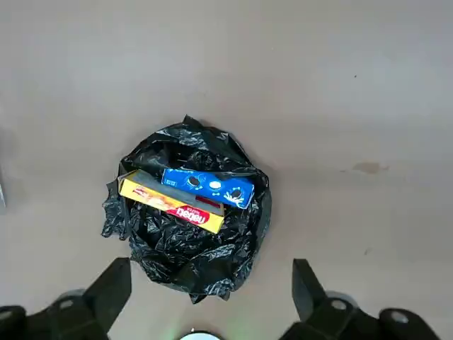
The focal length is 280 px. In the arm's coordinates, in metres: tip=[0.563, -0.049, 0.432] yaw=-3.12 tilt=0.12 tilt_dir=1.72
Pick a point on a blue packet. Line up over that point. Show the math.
Blue packet: pixel (233, 191)
Spot straight below the gripper: (223, 154)
Gap right in the image ≈ 0.020 m
Gap up in the image ≈ -0.076 m
Image right, in the arm's axes = (cos(yaw), sin(yaw)) = (cos(-3.12), sin(-3.12)) = (-1.000, -0.022)
Image up, in the arm's axes = (-sin(yaw), cos(yaw)) = (0.022, -1.000)
Move = gap right × image right + gap up × image up = 0.020 × (-1.000, -0.022) + (-0.076) × (0.022, -1.000) = (-0.022, 0.076) m
New position = tip + move = (0.563, -0.049) + (-0.022, 0.076) = (0.541, 0.027) m
Length of the move = √((-0.022)² + 0.076²) = 0.079 m
Lined up before the move (within 0.02 m)? 0.079 ≥ 0.02, so no
